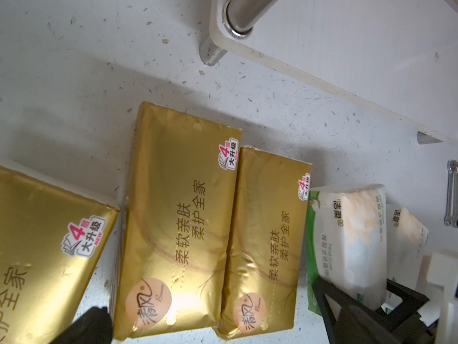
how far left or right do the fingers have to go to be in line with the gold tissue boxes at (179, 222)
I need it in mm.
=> That's 33 mm left.
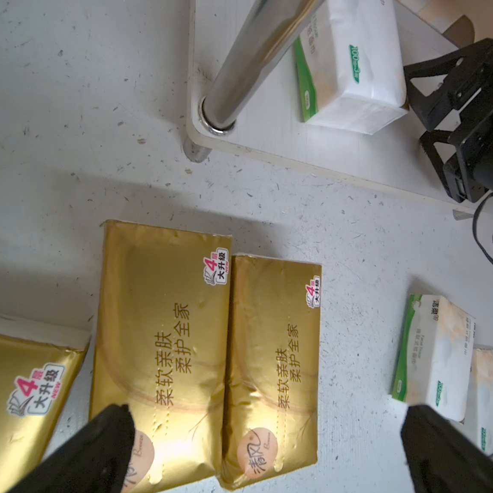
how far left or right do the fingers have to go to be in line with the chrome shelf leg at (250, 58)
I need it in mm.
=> That's 10 mm left.
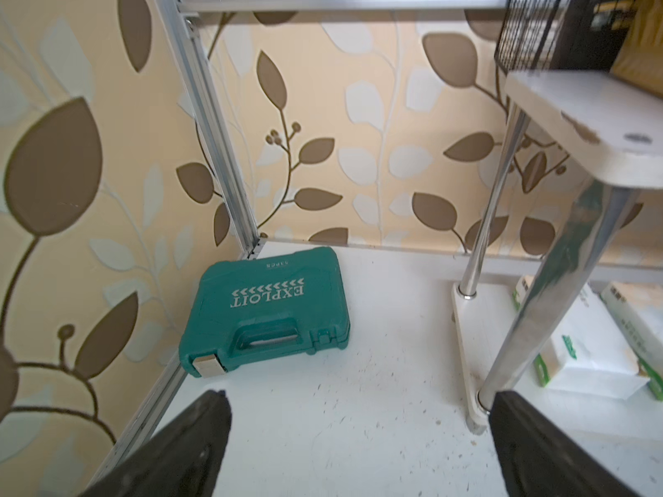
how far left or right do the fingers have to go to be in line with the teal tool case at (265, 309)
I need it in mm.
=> That's 148 mm left.
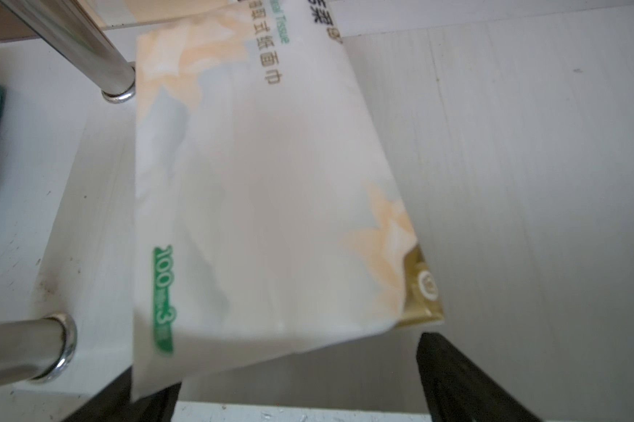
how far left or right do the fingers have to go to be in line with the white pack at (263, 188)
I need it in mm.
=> That's 11 mm left.
